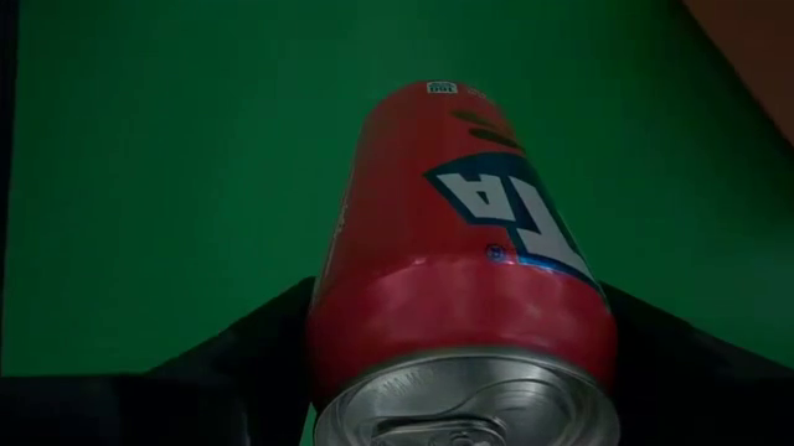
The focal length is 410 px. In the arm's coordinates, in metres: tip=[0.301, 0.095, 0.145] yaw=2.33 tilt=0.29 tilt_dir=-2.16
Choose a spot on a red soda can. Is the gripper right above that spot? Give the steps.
Red soda can: at (465, 236)
Spot straight below the gripper: (438, 292)
Gap right in the image ≈ 0.004 m
Gap up in the image ≈ 0.019 m
Image right, in the arm's axes = (cos(yaw), sin(yaw)) = (cos(2.33), sin(2.33)) = (-0.688, 0.725)
Image up, in the arm's axes = (-sin(yaw), cos(yaw)) = (-0.725, -0.688)
Move = gap right · image right + gap up · image up = 0.004 · (-0.688, 0.725) + 0.019 · (-0.725, -0.688) = (-0.017, -0.010) m
Goal = tip + move = (0.301, 0.095) + (-0.017, -0.010) = (0.284, 0.085) m
Length of the move = √((-0.017)² + (-0.010)²) = 0.01972 m
Lined up (within 0.02 m)? 0.01972 < 0.02, so yes
